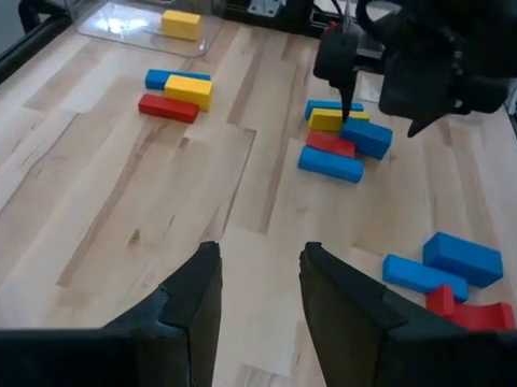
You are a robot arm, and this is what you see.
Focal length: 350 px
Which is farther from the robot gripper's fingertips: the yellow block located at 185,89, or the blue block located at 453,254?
yellow block
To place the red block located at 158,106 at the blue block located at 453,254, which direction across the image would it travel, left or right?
right
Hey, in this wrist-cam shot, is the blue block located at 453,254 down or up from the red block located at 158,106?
down
